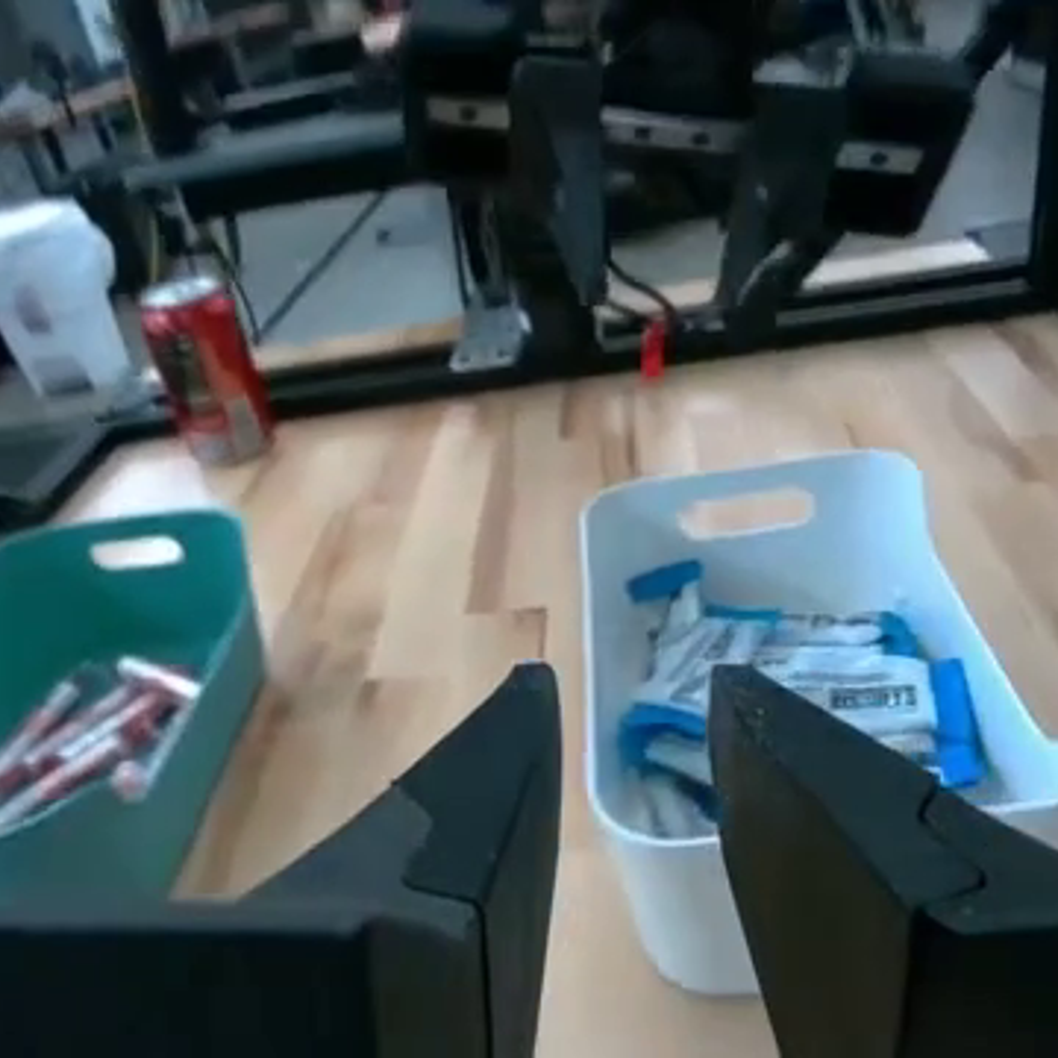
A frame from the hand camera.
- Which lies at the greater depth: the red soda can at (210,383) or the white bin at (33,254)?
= white bin
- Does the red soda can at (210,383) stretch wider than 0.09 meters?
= no
